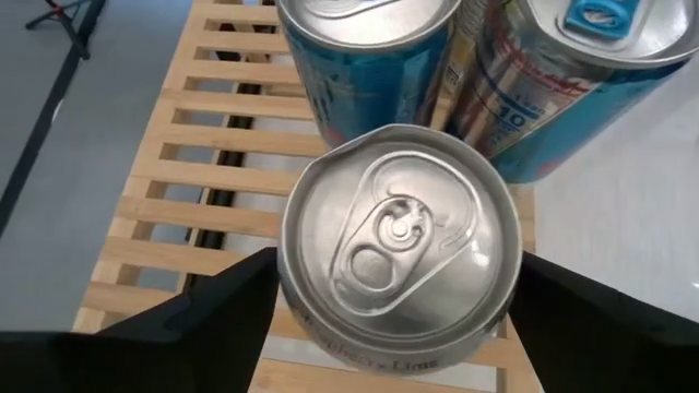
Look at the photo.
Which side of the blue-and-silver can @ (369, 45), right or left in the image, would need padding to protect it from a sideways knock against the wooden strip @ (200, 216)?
Left
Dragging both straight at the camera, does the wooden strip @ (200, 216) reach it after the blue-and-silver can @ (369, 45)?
Yes
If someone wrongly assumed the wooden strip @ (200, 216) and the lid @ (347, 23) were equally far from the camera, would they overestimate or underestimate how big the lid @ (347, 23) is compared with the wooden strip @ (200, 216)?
Overestimate
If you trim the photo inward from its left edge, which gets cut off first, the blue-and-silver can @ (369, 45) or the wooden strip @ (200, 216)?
The wooden strip
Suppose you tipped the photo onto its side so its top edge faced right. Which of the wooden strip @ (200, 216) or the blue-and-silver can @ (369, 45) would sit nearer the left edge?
The wooden strip
